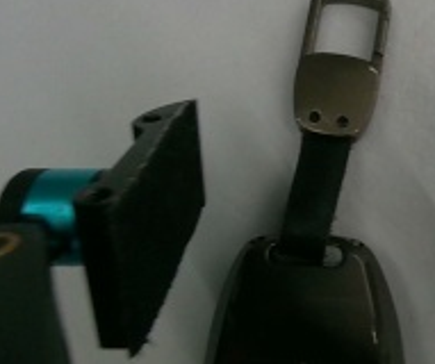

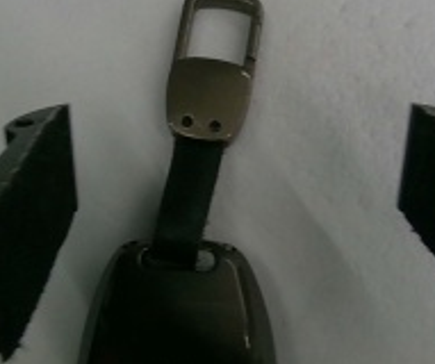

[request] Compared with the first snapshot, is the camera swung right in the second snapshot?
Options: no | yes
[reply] yes
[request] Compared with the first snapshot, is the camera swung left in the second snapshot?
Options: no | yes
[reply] no
